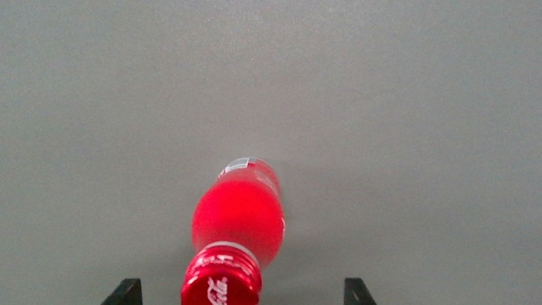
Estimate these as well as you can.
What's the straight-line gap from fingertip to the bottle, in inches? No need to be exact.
The bottle is 1 inch away.
